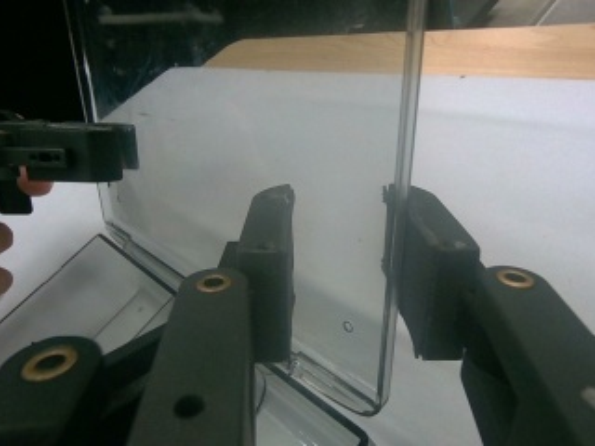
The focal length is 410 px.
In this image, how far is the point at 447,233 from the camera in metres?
0.080

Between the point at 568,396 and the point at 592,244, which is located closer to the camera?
the point at 568,396

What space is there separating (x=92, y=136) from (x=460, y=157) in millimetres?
180

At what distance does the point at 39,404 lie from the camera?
0.163 ft

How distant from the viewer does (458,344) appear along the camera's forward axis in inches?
3.16

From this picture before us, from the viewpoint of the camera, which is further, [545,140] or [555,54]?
[555,54]

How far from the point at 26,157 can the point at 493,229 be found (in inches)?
8.13

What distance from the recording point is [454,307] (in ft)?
0.258

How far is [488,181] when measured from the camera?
0.639 ft

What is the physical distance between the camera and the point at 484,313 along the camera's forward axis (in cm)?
6.7

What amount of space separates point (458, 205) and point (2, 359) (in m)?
0.232

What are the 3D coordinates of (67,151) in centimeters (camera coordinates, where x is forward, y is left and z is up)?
(17.9, 10.0, 3.1)

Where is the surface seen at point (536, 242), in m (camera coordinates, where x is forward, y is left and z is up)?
(0.163, -0.099, -0.008)

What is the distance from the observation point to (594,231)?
15.6 cm

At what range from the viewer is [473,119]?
0.230 metres

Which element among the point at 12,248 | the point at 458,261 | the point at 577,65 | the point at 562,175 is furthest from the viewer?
the point at 12,248
